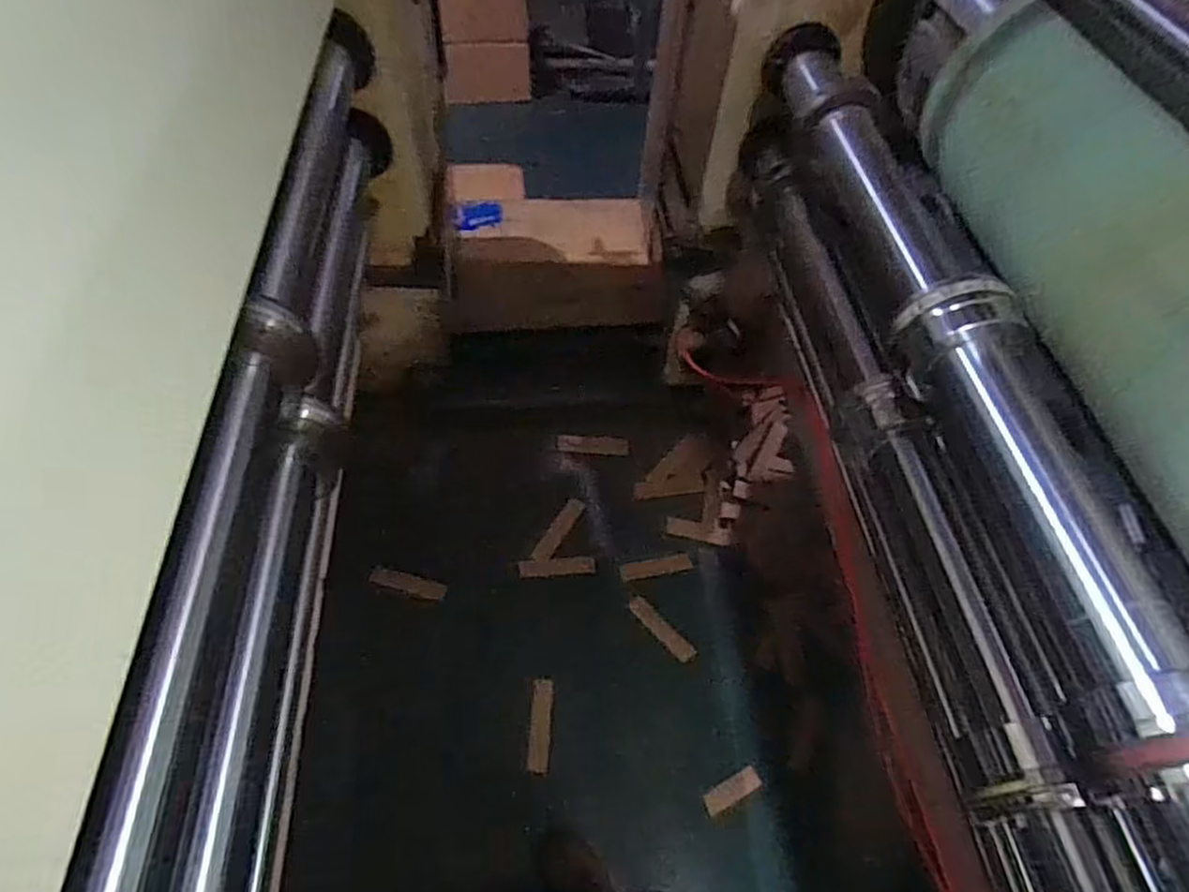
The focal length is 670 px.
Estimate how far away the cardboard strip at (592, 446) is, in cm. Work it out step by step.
Endpoints: (555, 445), (629, 447)
True size ~ 17.6 cm
Size in the image = sqrt((629 - 555)**2 + (447 - 445)**2) = 74 px
Distance from the camera = focal length * true size / size in the image = 670 * 17.6 / 74 = 159.4 cm
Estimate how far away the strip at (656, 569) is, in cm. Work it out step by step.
Endpoints: (620, 574), (692, 561)
True size ~ 16.7 cm
Size in the image = sqrt((692 - 620)**2 + (574 - 561)**2) = 73 px
Distance from the camera = focal length * true size / size in the image = 670 * 16.7 / 73 = 153.3 cm
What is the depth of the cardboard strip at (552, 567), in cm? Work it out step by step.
Endpoints: (518, 570), (596, 564)
True size ~ 17.8 cm
Size in the image = sqrt((596 - 518)**2 + (570 - 564)**2) = 78 px
Distance from the camera = focal length * true size / size in the image = 670 * 17.8 / 78 = 152.9 cm
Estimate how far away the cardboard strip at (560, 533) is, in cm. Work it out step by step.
Endpoints: (579, 500), (536, 561)
True size ~ 17.2 cm
Size in the image = sqrt((579 - 536)**2 + (561 - 500)**2) = 75 px
Distance from the camera = focal length * true size / size in the image = 670 * 17.2 / 75 = 153.7 cm
